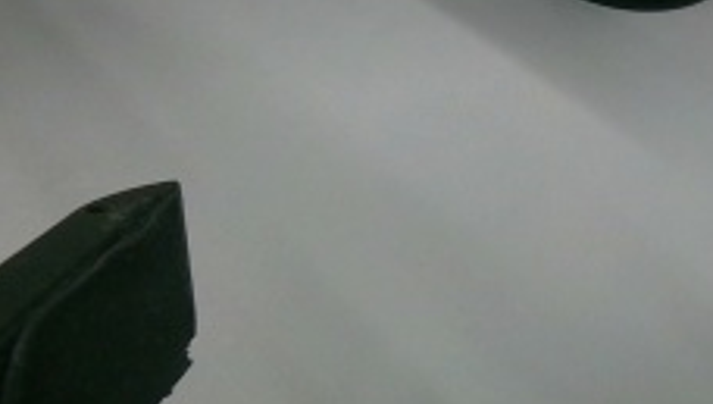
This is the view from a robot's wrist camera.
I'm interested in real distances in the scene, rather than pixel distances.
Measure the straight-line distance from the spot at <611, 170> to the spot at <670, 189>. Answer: 1.8 centimetres
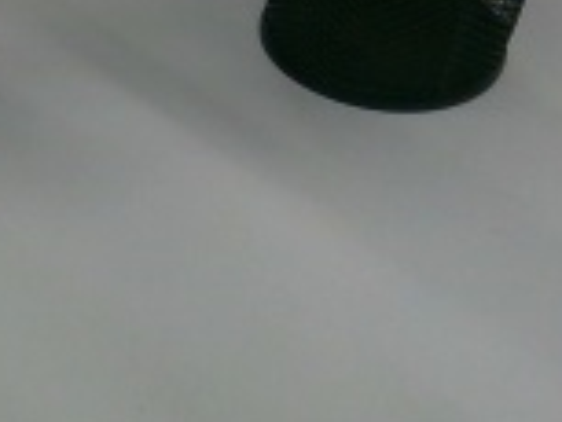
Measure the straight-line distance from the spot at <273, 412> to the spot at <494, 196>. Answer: 9.8 centimetres
